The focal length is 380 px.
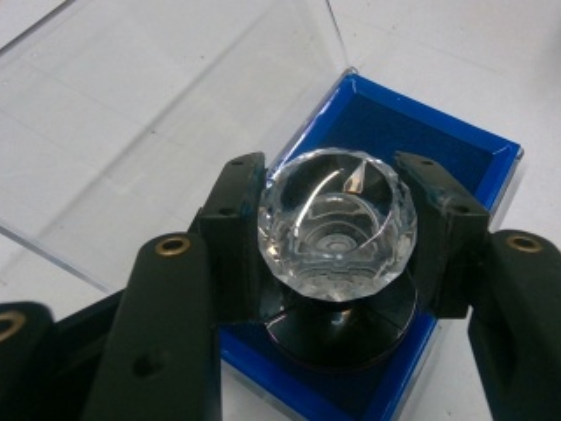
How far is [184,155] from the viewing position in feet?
0.606

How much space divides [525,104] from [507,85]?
14 mm

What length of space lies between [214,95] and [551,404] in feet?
0.613

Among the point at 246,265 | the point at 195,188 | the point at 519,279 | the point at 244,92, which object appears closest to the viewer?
the point at 519,279

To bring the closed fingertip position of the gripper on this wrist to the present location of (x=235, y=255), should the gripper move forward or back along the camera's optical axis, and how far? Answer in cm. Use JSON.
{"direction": "back", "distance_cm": 2.3}

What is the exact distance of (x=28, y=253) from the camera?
0.170 metres

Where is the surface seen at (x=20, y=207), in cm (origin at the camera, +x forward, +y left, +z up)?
(18.1, 11.7, 0.1)

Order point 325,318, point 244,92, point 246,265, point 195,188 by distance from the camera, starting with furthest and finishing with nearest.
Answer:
1. point 244,92
2. point 195,188
3. point 325,318
4. point 246,265

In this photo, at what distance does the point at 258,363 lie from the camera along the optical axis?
0.414 ft

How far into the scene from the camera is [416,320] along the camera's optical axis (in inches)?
4.96

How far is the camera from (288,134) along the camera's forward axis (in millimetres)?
184

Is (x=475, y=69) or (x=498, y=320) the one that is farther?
(x=475, y=69)

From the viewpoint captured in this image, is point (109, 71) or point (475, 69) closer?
point (475, 69)

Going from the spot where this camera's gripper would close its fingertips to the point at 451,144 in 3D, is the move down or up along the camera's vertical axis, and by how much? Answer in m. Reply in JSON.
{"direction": "up", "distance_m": 0.023}

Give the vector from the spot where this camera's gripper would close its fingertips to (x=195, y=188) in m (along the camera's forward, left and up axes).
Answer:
(0.069, 0.051, 0.005)

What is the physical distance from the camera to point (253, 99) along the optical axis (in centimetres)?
19.6

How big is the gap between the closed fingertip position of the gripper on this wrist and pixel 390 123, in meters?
0.075

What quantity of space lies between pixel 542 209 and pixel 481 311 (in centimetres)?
10.8

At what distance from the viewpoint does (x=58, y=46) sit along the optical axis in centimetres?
22.6

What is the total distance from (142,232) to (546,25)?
0.238 metres

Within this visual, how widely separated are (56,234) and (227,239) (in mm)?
124

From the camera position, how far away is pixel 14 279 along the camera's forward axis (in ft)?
0.542

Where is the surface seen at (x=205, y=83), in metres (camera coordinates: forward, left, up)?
(0.204, 0.039, 0.067)

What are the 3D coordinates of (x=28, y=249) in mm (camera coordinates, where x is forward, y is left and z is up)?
(171, 107, -17)

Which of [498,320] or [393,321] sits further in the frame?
[393,321]

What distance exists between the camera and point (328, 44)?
0.683 feet

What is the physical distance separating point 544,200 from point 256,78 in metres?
0.150
